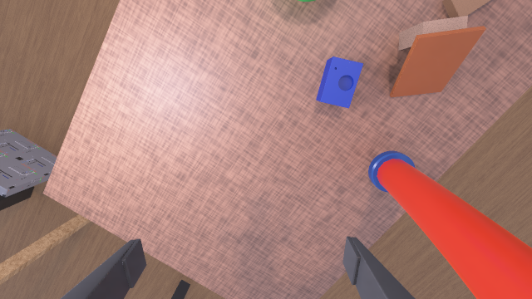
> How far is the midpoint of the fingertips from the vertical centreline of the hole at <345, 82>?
15.8 centimeters.
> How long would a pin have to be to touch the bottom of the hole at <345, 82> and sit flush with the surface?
0.8 centimeters.
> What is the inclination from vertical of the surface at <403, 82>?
47°.
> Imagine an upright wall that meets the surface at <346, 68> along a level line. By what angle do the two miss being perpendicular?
0°.
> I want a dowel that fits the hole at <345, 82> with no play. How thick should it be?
2.7 centimeters.
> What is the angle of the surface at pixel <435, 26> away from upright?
90°.
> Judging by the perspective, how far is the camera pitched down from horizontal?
74°.
